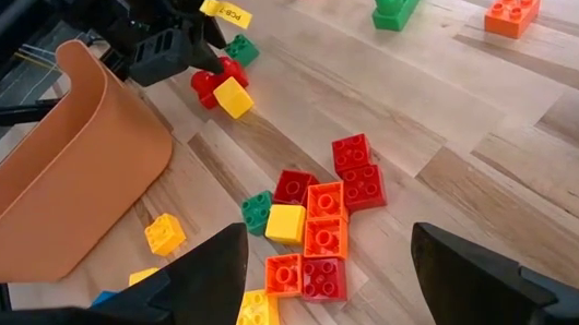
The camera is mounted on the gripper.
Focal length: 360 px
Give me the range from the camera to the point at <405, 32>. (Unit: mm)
Close to 373 mm.
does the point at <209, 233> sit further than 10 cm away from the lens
Yes
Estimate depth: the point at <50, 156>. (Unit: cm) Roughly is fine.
49 cm, roughly.
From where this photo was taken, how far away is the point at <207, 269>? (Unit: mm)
Estimated at 74 mm.
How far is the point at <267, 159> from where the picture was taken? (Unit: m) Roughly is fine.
The point at <267, 159> sits about 0.38 m away.
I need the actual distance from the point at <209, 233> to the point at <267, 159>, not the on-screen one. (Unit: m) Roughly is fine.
I get 0.10 m.
